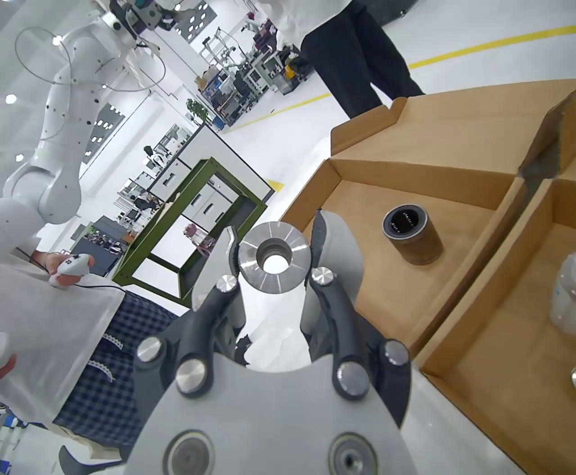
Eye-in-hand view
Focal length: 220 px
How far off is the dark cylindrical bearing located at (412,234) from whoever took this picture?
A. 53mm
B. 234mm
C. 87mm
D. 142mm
B
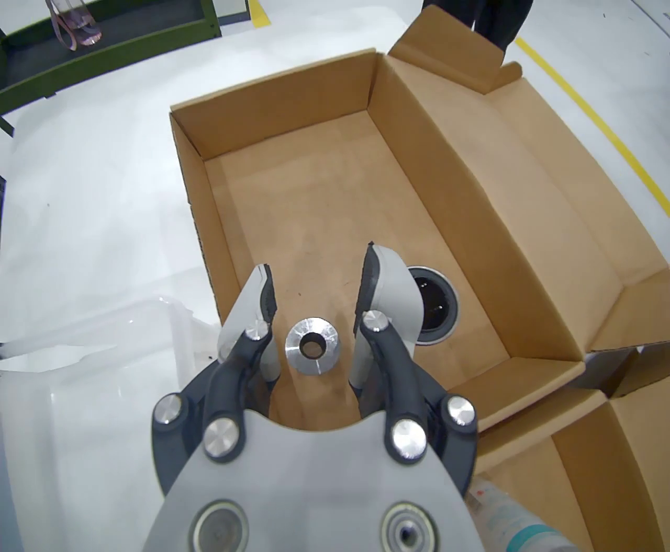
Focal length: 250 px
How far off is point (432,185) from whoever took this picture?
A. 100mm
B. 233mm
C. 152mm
B
